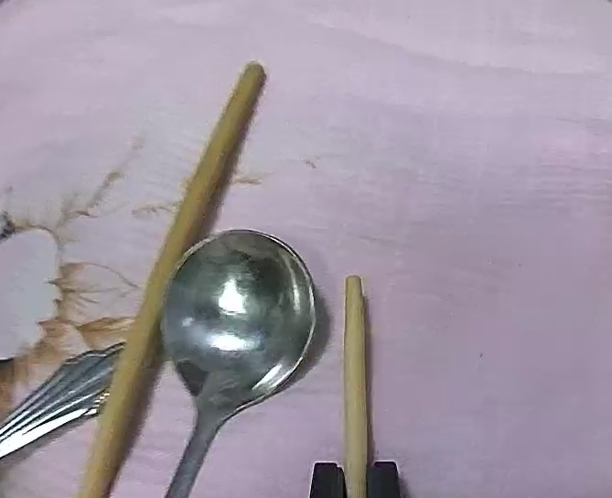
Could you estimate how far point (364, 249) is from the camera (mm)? 164mm
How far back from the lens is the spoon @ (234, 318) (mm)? 140mm
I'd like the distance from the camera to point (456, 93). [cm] 20.8cm
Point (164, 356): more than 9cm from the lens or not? yes
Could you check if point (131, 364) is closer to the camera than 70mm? no
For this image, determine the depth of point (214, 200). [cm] 18.5cm
